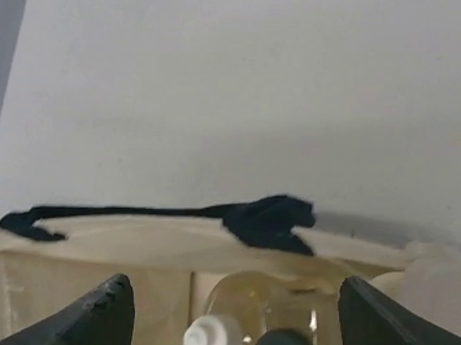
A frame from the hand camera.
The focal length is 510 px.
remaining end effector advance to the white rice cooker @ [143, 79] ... Not in this picture
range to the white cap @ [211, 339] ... 31 cm
